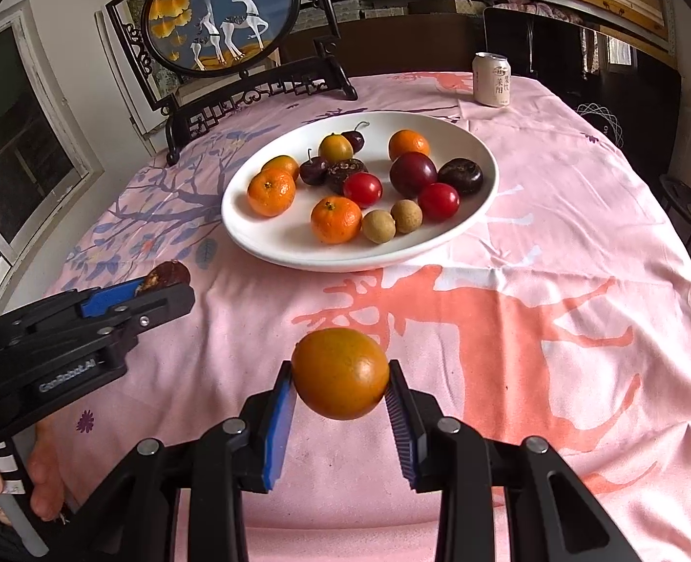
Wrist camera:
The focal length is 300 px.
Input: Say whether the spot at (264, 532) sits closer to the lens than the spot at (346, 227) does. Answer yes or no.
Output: yes
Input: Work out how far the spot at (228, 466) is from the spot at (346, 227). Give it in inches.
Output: They're about 7.1 in apart.
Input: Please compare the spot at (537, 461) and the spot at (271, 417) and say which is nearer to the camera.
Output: The spot at (537, 461) is closer to the camera.
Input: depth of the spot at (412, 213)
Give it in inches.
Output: That's 8.2 in.
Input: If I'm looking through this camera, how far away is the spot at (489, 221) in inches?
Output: Its depth is about 8.8 in.
